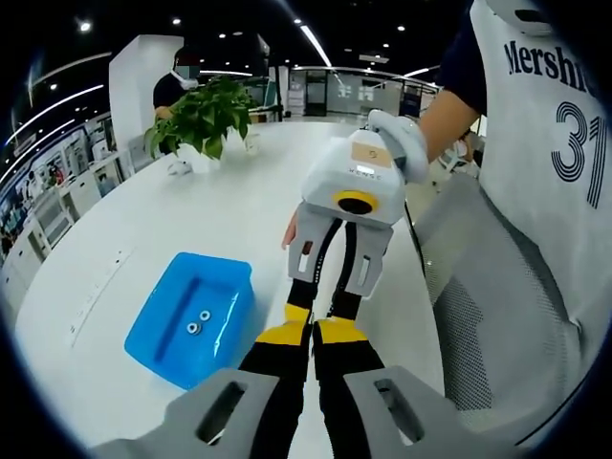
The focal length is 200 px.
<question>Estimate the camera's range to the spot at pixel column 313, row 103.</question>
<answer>5543 millimetres</answer>
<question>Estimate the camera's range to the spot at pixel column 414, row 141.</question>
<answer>115 millimetres</answer>
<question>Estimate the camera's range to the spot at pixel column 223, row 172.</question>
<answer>634 millimetres</answer>
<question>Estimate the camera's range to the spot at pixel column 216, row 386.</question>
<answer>44 millimetres</answer>
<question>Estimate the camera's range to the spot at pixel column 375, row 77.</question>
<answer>4590 millimetres</answer>
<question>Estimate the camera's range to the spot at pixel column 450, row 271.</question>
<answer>279 millimetres</answer>
